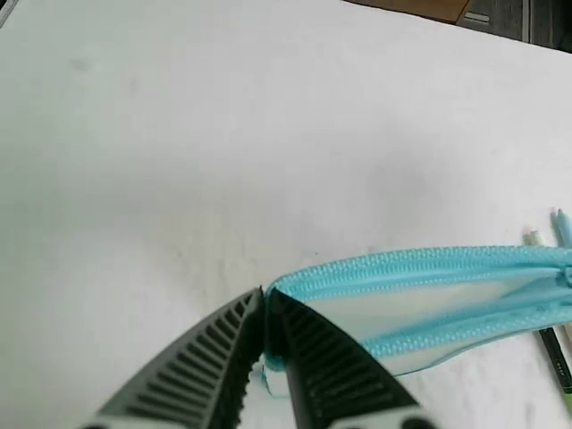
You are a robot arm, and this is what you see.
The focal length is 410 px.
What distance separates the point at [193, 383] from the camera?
8.8 cm
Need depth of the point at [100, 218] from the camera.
38.1 cm
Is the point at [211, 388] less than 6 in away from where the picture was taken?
Yep
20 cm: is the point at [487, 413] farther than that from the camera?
Yep
